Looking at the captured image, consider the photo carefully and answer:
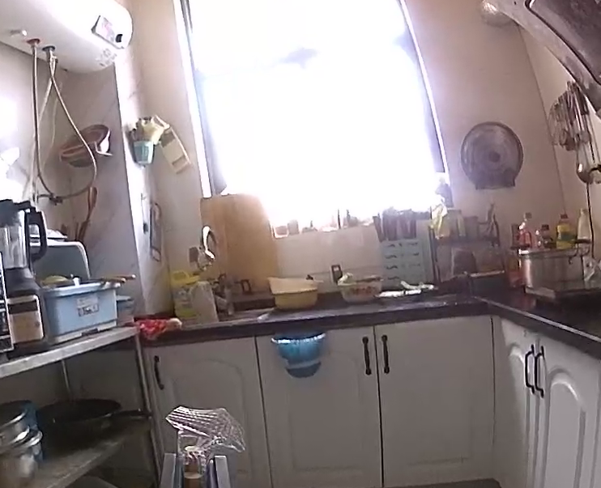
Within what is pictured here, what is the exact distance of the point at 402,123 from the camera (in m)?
2.31

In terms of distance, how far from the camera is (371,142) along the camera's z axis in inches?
91.69

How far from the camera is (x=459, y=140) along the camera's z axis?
85.38 inches

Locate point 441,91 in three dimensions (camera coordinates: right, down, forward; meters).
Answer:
(0.679, -0.731, 2.206)

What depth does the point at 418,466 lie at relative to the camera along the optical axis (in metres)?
1.60

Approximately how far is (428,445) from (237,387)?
714mm

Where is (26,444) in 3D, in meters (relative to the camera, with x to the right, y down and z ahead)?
(-0.661, 0.476, 1.002)

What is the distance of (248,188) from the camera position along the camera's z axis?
2391 millimetres

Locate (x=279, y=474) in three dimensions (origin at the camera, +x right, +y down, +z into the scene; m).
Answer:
(-0.054, 0.826, 1.661)

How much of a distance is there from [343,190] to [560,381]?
4.882 ft

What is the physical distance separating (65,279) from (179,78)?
1.29 metres

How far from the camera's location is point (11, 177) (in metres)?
1.67

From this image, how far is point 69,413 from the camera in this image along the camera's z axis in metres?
1.49

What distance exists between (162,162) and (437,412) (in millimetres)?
1660

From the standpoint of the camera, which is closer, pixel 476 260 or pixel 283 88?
pixel 476 260

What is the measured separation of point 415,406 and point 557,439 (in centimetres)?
66.1

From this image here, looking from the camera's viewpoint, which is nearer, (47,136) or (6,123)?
(6,123)

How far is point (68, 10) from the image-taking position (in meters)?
1.60

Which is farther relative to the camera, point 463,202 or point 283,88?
point 283,88

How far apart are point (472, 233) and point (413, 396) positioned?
80.6 cm

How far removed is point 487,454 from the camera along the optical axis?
61.59 inches

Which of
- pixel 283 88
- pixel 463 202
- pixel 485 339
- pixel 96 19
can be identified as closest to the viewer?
pixel 485 339

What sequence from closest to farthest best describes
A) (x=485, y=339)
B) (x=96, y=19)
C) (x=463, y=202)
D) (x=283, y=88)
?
(x=485, y=339), (x=96, y=19), (x=463, y=202), (x=283, y=88)
